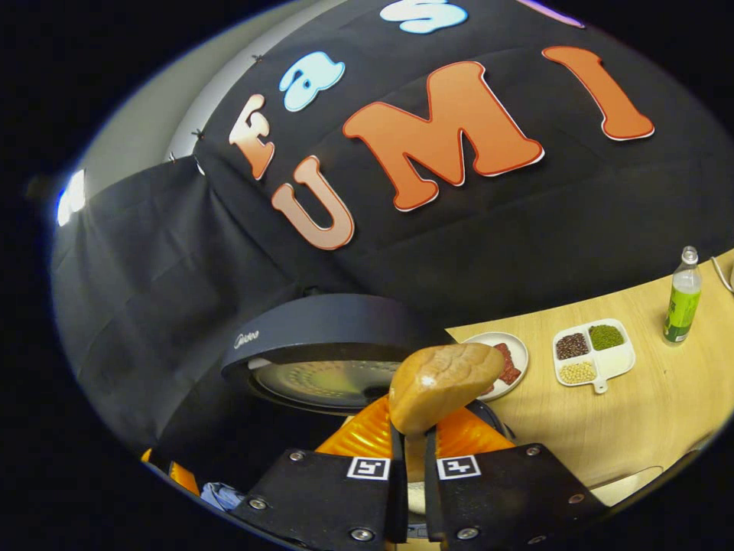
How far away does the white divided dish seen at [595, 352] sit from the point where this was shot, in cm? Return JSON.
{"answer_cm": 28.8}
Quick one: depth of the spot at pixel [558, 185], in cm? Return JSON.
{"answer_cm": 36.2}
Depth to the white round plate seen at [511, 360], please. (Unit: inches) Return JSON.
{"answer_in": 17.0}
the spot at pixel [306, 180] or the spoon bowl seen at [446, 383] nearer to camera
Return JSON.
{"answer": "spoon bowl seen at [446, 383]"}
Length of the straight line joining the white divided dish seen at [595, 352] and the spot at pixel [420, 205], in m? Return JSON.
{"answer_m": 0.519}
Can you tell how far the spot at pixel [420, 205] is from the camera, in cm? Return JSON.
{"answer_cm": 52.8}
